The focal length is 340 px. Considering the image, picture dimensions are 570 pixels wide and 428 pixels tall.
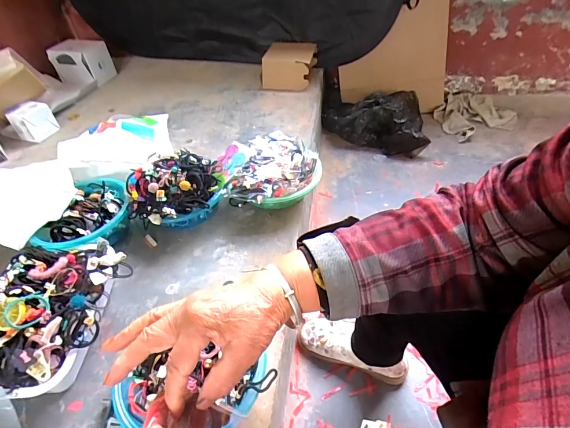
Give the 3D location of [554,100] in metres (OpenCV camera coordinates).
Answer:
(1.148, -0.486, 1.463)

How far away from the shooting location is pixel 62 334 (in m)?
0.541

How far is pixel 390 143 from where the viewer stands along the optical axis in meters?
1.287

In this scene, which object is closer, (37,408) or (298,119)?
(37,408)

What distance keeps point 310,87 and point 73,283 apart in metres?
1.090

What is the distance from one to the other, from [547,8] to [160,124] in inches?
58.44

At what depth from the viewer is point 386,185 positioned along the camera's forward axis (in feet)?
3.934

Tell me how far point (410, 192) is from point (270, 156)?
56.9cm

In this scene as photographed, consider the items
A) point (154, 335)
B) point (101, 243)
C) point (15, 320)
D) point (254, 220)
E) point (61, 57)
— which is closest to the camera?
point (154, 335)

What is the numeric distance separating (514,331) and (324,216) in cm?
85.3

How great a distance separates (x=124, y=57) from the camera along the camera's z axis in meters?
1.708

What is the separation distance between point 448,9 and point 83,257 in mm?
1515

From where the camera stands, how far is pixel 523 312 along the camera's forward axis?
0.241m

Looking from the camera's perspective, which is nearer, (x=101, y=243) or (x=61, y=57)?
(x=101, y=243)

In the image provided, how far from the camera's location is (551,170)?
0.771ft

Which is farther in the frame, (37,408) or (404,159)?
(404,159)

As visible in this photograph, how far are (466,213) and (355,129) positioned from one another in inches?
42.71

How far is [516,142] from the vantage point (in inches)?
51.70

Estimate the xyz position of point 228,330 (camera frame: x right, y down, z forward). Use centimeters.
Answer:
(-4.3, 8.9, 26.2)

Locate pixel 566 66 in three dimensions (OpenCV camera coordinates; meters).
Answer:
(1.179, -0.614, 1.435)

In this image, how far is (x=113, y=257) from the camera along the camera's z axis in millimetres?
645

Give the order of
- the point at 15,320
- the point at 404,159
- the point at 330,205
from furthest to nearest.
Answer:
the point at 404,159 > the point at 330,205 > the point at 15,320

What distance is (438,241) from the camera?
307 mm
